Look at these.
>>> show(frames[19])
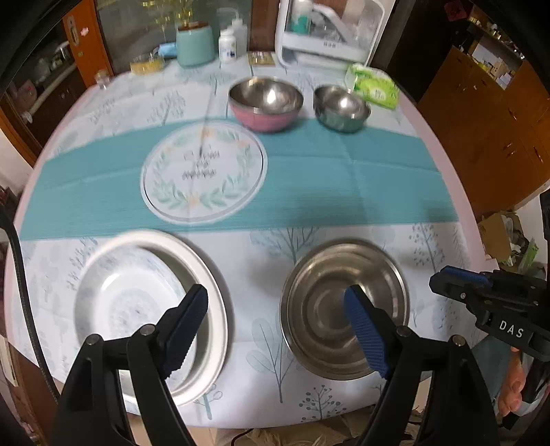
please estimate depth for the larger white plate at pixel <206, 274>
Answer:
Looking through the camera, the larger white plate at pixel <206, 274> is about 22.2 centimeters away.
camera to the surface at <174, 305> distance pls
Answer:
The estimated depth of the surface at <174, 305> from the camera is 20.7 centimeters.
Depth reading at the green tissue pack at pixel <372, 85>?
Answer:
The green tissue pack at pixel <372, 85> is at a depth of 38.3 centimeters.
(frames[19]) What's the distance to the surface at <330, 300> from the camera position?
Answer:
The distance between the lens and the surface at <330, 300> is 24.2 centimeters.
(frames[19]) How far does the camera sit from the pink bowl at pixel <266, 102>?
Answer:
The distance from the camera to the pink bowl at pixel <266, 102> is 31.9 centimeters.
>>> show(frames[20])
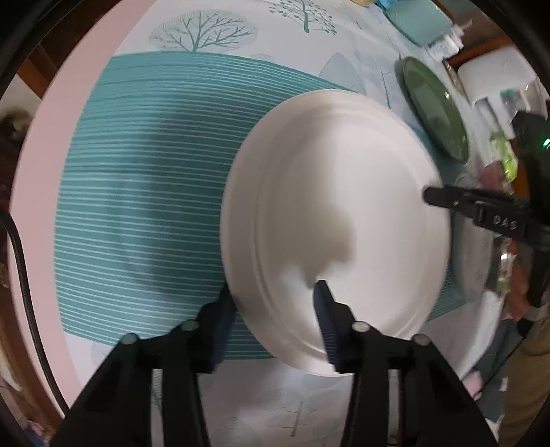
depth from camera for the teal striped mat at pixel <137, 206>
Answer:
The depth of the teal striped mat at pixel <137, 206> is 8.0 centimeters.
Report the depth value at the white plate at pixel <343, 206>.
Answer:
The range from the camera to the white plate at pixel <343, 206> is 12.0 centimeters.
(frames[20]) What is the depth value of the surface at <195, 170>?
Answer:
In camera coordinates, the surface at <195, 170> has a depth of 8.9 centimeters.
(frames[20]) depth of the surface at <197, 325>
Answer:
The surface at <197, 325> has a depth from the camera of 7.1 centimeters.
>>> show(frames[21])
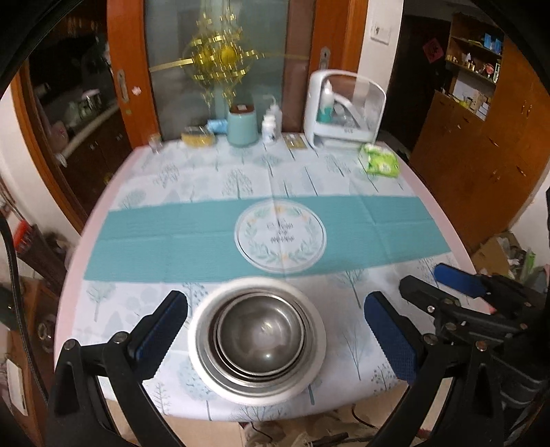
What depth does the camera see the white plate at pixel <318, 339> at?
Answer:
By my estimate, the white plate at pixel <318, 339> is 31.5 centimeters from the camera.
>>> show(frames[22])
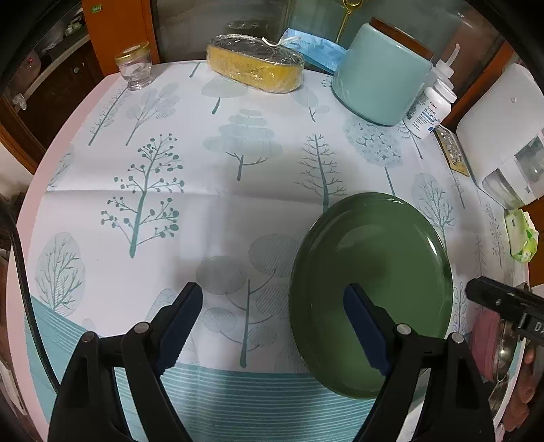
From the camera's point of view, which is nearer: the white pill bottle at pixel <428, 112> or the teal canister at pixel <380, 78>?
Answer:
For the white pill bottle at pixel <428, 112> versus the teal canister at pixel <380, 78>, closer to the camera is the teal canister.
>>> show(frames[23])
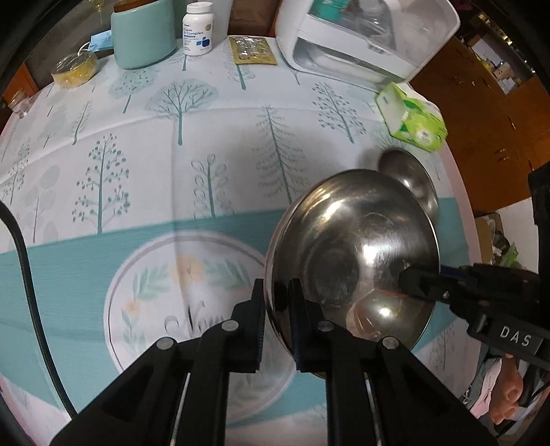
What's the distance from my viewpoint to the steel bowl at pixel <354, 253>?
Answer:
From the lens, the steel bowl at pixel <354, 253> is about 14.6 centimeters away.
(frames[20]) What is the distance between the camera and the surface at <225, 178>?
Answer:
The estimated depth of the surface at <225, 178> from the camera is 9.5 centimeters.
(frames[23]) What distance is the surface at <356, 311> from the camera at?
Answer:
From the lens, the surface at <356, 311> is about 13.9 centimeters away.
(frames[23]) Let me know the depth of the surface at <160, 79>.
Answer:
From where the picture was taken, the surface at <160, 79> is about 21.6 centimeters away.
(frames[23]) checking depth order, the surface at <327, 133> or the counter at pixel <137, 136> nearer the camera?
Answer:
From the camera's viewpoint, the closer of the surface at <327, 133> and the counter at pixel <137, 136> is the counter at pixel <137, 136>.
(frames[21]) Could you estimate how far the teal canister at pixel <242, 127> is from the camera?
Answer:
The distance from the camera to the teal canister at pixel <242, 127> is 64.8 centimeters.
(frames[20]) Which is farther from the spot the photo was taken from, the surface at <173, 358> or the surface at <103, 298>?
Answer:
Of the surface at <173, 358> and the surface at <103, 298>, the more remote from the camera is the surface at <103, 298>.
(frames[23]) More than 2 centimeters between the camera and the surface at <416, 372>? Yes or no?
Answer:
yes
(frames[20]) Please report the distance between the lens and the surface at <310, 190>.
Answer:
Along the camera's viewing axis, the surface at <310, 190> is 11.2 centimeters out.
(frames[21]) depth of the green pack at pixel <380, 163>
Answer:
Measured from the camera, the green pack at pixel <380, 163> is 62.2 centimeters away.
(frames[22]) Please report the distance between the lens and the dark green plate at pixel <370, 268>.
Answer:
From the lens, the dark green plate at pixel <370, 268> is about 16.5 centimeters away.
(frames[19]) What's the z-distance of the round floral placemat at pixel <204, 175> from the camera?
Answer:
By my estimate, the round floral placemat at pixel <204, 175> is 29.0 centimeters from the camera.
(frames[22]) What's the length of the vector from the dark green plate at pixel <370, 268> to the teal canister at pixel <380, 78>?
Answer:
The dark green plate at pixel <370, 268> and the teal canister at pixel <380, 78> are 20.8 centimeters apart.
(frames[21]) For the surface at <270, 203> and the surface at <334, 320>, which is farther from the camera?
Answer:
Ranking the surface at <270, 203> and the surface at <334, 320> by depth, the farther comes out as the surface at <270, 203>.
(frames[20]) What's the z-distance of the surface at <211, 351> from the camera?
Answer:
The distance from the camera to the surface at <211, 351> is 6.2 centimeters.
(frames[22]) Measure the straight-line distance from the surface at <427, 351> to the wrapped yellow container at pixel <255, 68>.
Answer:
The straight-line distance between the surface at <427, 351> and the wrapped yellow container at pixel <255, 68> is 28.7 centimeters.
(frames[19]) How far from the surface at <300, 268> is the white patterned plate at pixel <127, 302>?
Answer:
The white patterned plate at pixel <127, 302> and the surface at <300, 268> are 20.9 centimeters apart.
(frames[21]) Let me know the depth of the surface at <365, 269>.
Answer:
The depth at the surface at <365, 269> is 42.2 centimeters.
